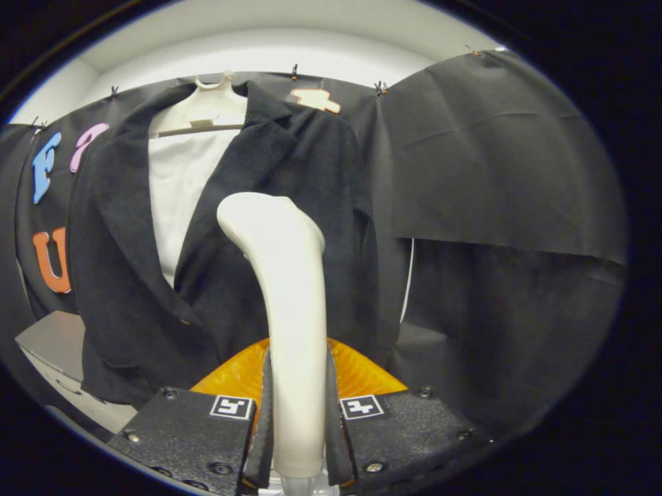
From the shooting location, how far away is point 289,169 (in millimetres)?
223

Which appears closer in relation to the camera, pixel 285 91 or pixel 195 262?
pixel 195 262

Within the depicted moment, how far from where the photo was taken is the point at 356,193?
0.830 ft

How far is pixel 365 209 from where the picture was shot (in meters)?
0.259

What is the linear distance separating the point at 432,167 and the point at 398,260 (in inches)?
16.73

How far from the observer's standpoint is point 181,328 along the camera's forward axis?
174 mm

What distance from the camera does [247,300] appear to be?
0.207m

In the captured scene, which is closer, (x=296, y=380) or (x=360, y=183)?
(x=296, y=380)

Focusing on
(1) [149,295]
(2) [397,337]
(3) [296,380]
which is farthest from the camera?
(2) [397,337]

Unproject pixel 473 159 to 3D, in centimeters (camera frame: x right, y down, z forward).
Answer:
(41.5, -28.3, 48.0)

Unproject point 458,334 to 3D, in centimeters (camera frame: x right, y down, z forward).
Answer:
(47.0, 34.4, 63.6)

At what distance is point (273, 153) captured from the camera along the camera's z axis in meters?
0.210

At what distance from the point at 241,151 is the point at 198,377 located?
0.293 m

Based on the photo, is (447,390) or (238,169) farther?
(447,390)

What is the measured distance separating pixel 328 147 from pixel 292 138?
47 mm

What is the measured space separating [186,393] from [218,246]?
16.9cm

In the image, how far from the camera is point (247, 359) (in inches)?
4.03

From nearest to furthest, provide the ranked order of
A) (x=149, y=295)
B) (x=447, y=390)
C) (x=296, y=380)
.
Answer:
(x=296, y=380), (x=149, y=295), (x=447, y=390)

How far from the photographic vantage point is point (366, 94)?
2.691 ft

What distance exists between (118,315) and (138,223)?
124 mm

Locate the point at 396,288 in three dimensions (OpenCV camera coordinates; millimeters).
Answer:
(269, 184, 860)

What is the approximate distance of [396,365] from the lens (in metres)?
0.837

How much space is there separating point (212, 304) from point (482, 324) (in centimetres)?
73.3
